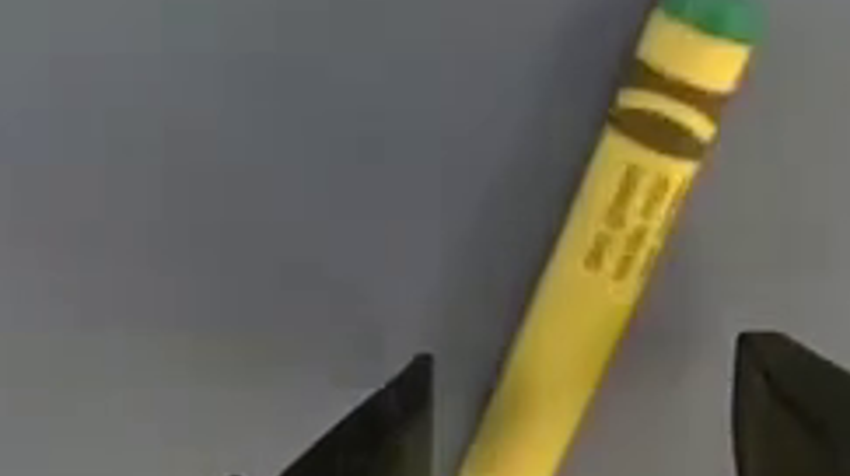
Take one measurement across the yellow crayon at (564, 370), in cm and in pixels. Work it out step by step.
True size ≈ 1.0 cm
Endpoints: (508, 347), (598, 384)
Size in pixels = √((598 − 508)² + (384 − 347)²) = 97 px
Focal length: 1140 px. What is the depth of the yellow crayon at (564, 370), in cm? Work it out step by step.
Depth = focal length × true size ÷ size in pixels = 1140 × 1.0 ÷ 97 = 11.8 cm
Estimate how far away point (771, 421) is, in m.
0.088
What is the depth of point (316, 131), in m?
0.112
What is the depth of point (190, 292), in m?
0.119
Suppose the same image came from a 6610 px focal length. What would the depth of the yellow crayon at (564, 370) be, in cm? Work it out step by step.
Depth = focal length × true size ÷ size in pixels = 6610 × 1.0 ÷ 97 = 68.1 cm
